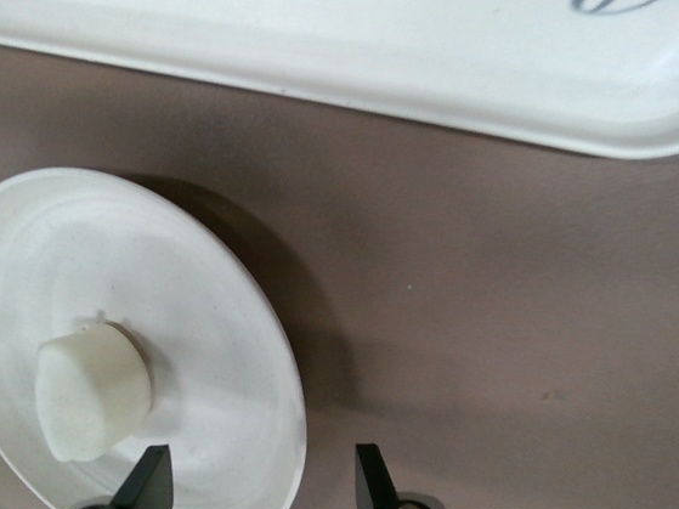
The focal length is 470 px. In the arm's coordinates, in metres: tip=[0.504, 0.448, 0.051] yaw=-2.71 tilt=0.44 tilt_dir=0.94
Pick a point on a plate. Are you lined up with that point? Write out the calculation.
Plate: at (62, 249)
Where the gripper would land: (293, 419)
Gap right in the image ≈ -0.125 m
Gap up in the image ≈ 0.058 m
Image right, in the arm's axes = (cos(yaw), sin(yaw)) = (cos(-2.71), sin(-2.71)) = (-0.908, -0.418)
Image up, in the arm's axes = (-sin(yaw), cos(yaw)) = (0.418, -0.908)
Move = gap right × image right + gap up × image up = -0.125 × (-0.908, -0.418) + 0.058 × (0.418, -0.908) = (0.138, 0.000) m
Target = tip + move = (0.504, 0.448) + (0.138, 0.000) = (0.642, 0.448) m
Length of the move = √(0.138² + 0.000²) = 0.138 m
Lined up (within 0.02 m)? 0.138 ≥ 0.02, so no
